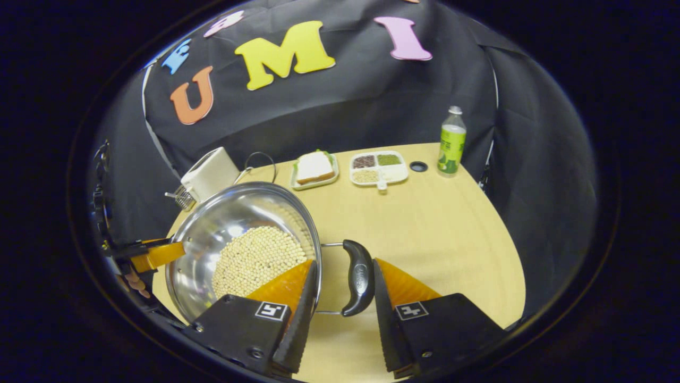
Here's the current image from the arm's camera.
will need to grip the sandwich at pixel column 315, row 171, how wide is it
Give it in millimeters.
113
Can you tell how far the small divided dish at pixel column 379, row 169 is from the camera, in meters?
0.483
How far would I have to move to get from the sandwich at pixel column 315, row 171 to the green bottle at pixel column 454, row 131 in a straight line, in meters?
0.402
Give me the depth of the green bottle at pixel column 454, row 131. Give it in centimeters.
31.3
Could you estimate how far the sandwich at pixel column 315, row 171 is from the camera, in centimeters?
50.2
